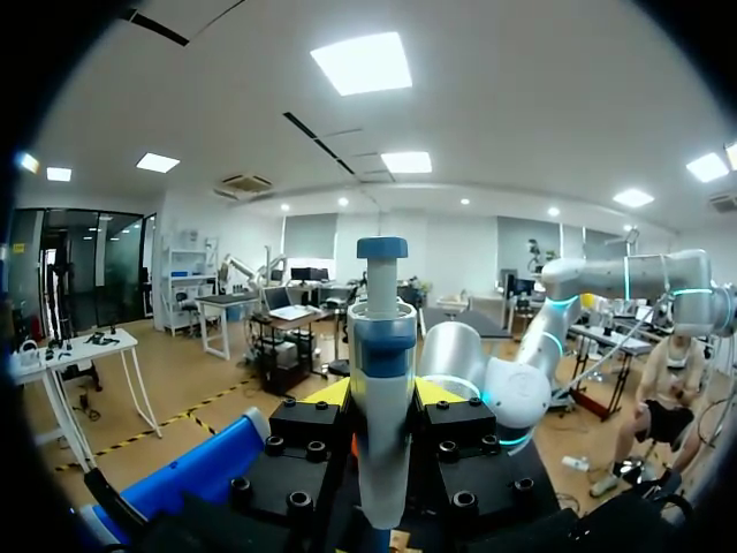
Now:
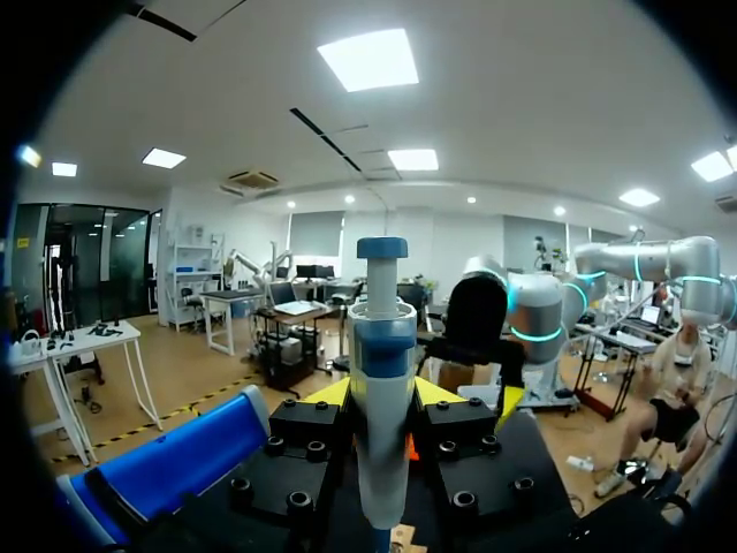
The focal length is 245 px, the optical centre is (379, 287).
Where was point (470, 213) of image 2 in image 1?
[464, 215]
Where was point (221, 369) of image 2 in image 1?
[217, 374]
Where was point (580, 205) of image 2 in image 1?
[575, 206]
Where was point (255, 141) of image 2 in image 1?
[248, 145]
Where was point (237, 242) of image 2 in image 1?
[232, 246]
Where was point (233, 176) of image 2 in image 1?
[226, 180]
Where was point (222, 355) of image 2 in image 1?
[218, 360]
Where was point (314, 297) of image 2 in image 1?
[309, 300]
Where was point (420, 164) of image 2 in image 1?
[414, 166]
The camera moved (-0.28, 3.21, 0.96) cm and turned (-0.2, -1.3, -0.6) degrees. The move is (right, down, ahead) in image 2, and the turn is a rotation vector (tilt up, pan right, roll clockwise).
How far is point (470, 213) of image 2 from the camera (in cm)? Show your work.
Same point in image 1: (464, 215)
Lens distortion: too large to triangulate
Estimated depth ≈ 501.0 cm
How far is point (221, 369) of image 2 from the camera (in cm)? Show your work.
Same point in image 1: (217, 374)
Lens distortion: too large to triangulate
Estimated depth ≈ 218.8 cm
